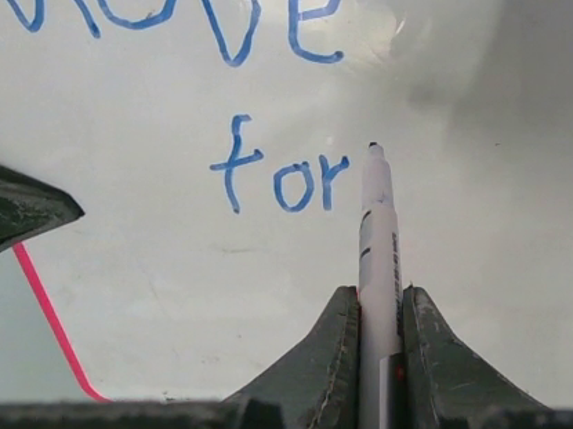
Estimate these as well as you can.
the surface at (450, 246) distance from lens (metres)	0.243
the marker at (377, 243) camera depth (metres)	0.146
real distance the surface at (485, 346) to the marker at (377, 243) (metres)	0.163
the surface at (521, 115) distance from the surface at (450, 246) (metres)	0.067
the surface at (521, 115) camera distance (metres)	0.199
